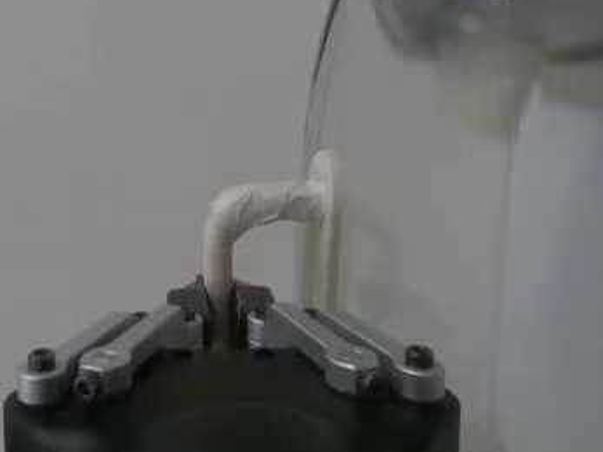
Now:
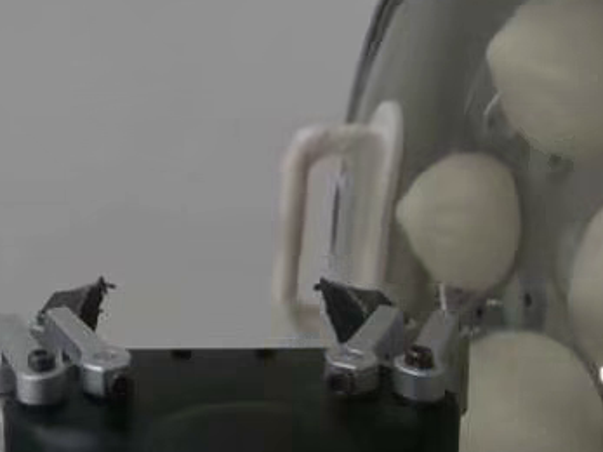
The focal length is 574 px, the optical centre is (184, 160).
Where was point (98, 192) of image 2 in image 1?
out of view
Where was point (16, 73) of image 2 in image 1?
out of view
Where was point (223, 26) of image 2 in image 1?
out of view
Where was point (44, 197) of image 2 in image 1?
out of view
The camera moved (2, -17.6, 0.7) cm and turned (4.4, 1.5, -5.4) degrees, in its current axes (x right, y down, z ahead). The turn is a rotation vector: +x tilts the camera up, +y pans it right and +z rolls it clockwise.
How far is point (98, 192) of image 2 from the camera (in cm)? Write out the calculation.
Same point in image 1: out of view, so can't triangulate
Depth ≈ 56.5 cm
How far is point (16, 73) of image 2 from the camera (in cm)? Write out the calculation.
Same point in image 1: out of view, so can't triangulate
Depth ≈ 56.0 cm
